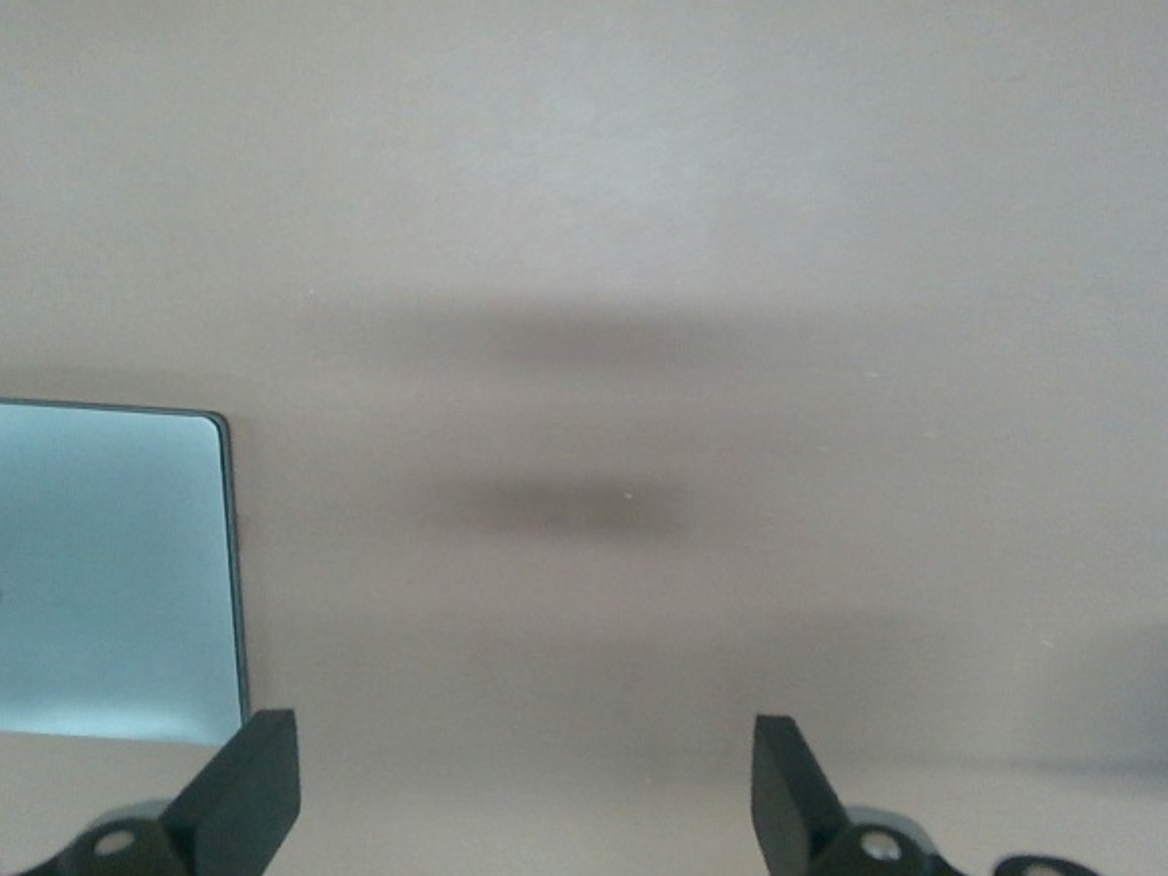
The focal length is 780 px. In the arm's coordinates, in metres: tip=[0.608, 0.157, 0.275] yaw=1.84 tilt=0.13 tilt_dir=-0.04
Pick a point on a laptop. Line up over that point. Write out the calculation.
Laptop: at (83, 600)
Going straight down, the gripper lands at: (580, 439)
Error right in the image: about -0.298 m
Error up in the image: about -0.096 m
Image right, in the arm's axes = (cos(yaw), sin(yaw)) = (cos(1.84), sin(1.84)) = (-0.266, 0.964)
Image up, in the arm's axes = (-sin(yaw), cos(yaw)) = (-0.964, -0.266)
Move = error right * image right + error up * image up = -0.298 * (-0.266, 0.964) + (-0.096) * (-0.964, -0.266) = (0.172, -0.262) m
Goal = tip + move = (0.608, 0.157) + (0.172, -0.262) = (0.780, -0.105) m
Distance to move = sqrt(0.172^2 + (-0.262)^2) = 0.313 m
Lined up already (within 0.02 m)? 0.313 >= 0.02, so no
